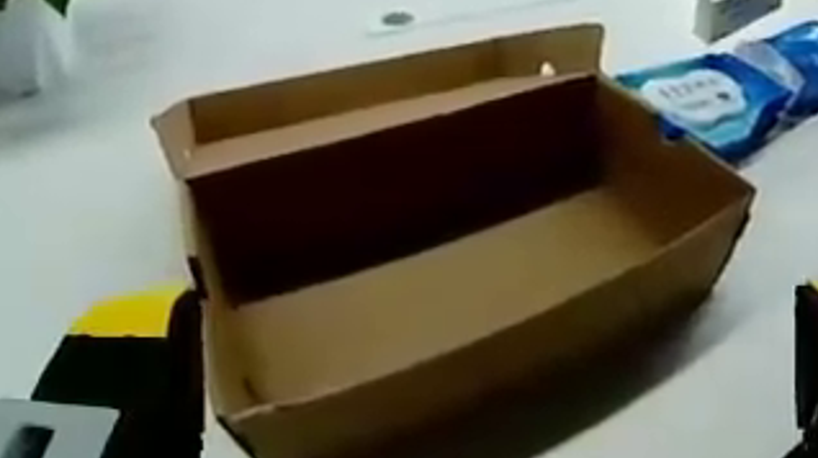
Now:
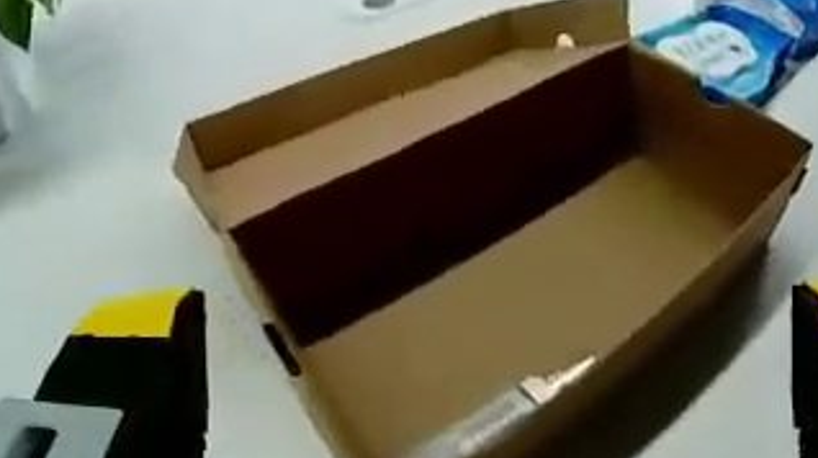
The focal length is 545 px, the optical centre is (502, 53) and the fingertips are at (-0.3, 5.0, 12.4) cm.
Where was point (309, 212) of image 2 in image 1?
[265, 179]
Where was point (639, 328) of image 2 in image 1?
[509, 323]
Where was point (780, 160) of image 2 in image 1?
[719, 200]
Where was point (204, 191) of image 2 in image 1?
[182, 148]
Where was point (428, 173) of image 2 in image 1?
[385, 168]
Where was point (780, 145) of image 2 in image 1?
[722, 185]
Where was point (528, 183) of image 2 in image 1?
[482, 194]
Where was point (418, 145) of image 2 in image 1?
[370, 137]
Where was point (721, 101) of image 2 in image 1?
[676, 139]
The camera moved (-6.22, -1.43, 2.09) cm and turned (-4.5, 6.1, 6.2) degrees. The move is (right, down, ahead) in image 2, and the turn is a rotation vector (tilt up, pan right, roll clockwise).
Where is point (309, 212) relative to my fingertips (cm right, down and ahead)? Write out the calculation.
In image 1: (265, 179)
Lens distortion: too large to triangulate
Estimated depth ≈ 25.8 cm
Right of the camera ≈ -9.9 cm
Down from the camera ≈ 8.1 cm
Offset = (right, down, depth) - fingertips = (-9.9, 8.1, 25.8) - (-0.3, 5.0, 12.4) = (-9.6, 3.1, 13.4) cm
Is that point where the fingertips would close? no
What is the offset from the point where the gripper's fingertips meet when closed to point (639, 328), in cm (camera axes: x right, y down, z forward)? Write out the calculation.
In image 1: (509, 323)
Lens distortion: too large to triangulate
Estimated depth ≈ 19.3 cm
Right of the camera ≈ 5.5 cm
Down from the camera ≈ 11.0 cm
Offset = (right, down, depth) - fingertips = (5.5, 11.0, 19.3) - (-0.3, 5.0, 12.4) = (5.8, 6.0, 6.9) cm
Is that point where the fingertips would close? no
